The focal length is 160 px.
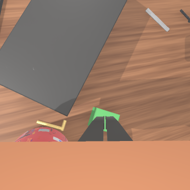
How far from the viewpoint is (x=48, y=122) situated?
0.692ft

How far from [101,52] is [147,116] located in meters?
0.121

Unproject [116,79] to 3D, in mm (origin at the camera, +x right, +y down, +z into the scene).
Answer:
(31, -23, 235)

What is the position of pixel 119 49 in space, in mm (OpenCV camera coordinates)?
(38, -69, 238)

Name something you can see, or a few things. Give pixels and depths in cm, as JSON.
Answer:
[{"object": "bolt", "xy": [186, 16], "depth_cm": 26.3}, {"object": "hex key", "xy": [53, 125], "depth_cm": 20.9}, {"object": "box", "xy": [54, 49], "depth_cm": 12.7}]

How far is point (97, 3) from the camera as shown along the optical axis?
0.449 ft

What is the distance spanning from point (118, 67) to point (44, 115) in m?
0.126

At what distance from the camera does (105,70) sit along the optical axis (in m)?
0.231

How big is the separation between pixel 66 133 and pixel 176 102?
0.185 metres

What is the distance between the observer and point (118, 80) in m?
0.236

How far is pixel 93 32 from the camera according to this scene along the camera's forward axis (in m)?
0.135

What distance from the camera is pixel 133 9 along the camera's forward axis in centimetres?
24.5

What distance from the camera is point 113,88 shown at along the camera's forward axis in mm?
233

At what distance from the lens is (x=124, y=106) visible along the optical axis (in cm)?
23.7
